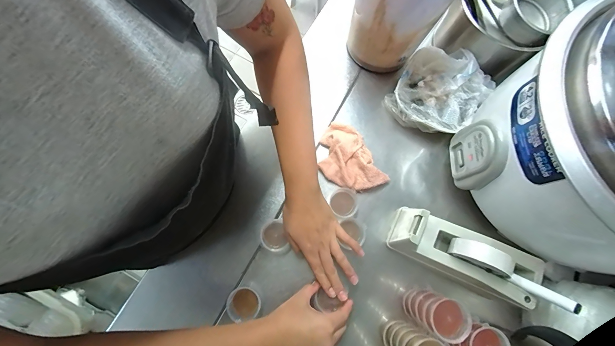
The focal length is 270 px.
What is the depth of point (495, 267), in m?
0.36
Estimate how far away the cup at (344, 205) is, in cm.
48.0
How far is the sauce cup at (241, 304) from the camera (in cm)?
43.2
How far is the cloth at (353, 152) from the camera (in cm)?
49.8
